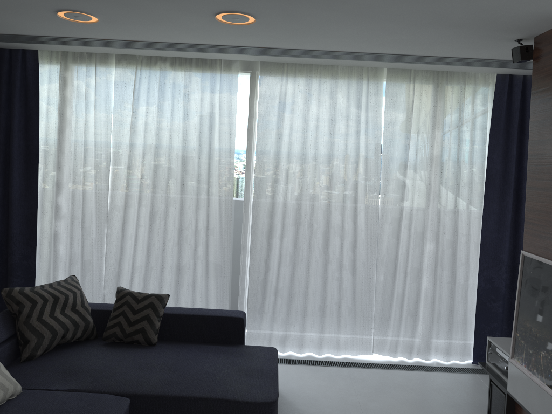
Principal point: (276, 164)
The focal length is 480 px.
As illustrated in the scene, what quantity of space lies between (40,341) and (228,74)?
2.52 metres

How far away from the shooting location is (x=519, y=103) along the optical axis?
4.22 metres

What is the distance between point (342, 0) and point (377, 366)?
3.03 metres

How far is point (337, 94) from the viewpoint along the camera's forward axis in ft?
13.6

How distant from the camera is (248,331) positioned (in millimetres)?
4195

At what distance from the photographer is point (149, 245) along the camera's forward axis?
4.20 metres

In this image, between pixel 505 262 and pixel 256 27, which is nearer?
pixel 256 27

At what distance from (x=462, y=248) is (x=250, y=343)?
2055 mm

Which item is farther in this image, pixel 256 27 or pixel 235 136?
pixel 235 136

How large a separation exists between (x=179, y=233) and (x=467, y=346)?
2.75 meters

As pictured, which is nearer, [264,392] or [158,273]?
[264,392]

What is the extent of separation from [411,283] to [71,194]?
3119 mm

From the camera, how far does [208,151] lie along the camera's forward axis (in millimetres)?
4218

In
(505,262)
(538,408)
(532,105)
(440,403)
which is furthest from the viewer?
(505,262)

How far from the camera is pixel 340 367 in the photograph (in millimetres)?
3979

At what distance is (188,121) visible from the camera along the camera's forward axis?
4.21 m

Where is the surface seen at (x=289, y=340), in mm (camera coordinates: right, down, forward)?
(116, 1550, 4194)

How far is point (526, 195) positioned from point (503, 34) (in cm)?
102

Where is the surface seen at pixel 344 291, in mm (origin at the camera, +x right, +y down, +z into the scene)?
(609, 1123, 4217)

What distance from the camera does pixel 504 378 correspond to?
3.15 metres

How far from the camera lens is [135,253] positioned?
4.23 meters

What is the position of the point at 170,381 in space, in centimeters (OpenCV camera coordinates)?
(-64, 131, 289)

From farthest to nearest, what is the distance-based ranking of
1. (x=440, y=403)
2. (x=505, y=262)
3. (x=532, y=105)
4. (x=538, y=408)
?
(x=505, y=262) → (x=440, y=403) → (x=532, y=105) → (x=538, y=408)
